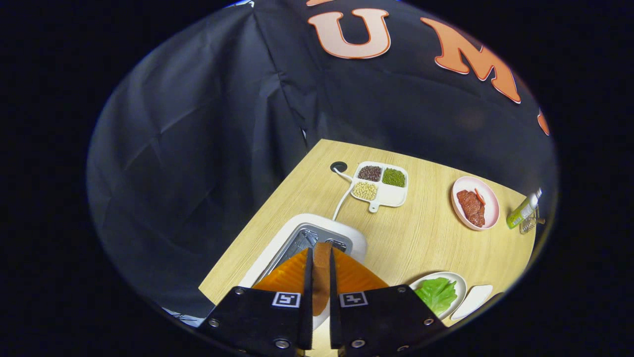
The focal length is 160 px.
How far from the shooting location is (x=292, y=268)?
10.4 cm

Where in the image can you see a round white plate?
(459,282)

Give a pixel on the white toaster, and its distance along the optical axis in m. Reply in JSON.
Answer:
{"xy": [346, 232], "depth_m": 0.191}

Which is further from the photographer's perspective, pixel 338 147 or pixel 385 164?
pixel 338 147

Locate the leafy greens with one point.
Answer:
(437, 293)

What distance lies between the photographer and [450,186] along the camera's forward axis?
1.287 feet

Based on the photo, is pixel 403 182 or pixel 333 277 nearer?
pixel 333 277

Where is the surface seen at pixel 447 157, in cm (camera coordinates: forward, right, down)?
(49.9, 50.3, -12.7)

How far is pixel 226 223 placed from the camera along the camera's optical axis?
0.80 m

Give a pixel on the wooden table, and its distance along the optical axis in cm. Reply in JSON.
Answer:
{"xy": [421, 238], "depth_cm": 31.3}

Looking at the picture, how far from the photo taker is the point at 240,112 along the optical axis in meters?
0.64

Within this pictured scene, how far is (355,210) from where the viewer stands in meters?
0.40

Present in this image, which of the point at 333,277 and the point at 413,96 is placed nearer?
the point at 333,277

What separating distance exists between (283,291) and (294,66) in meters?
0.87

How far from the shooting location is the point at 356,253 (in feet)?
0.57

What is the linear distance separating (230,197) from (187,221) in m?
0.30

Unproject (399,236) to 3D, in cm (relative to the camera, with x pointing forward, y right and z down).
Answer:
(33.1, 18.2, 13.7)

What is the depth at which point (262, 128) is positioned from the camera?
2.396 ft

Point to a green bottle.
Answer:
(522,212)

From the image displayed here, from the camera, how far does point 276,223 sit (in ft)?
1.35

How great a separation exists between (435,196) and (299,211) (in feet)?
1.28

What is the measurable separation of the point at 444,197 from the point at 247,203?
3.090ft

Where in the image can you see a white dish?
[472,300]
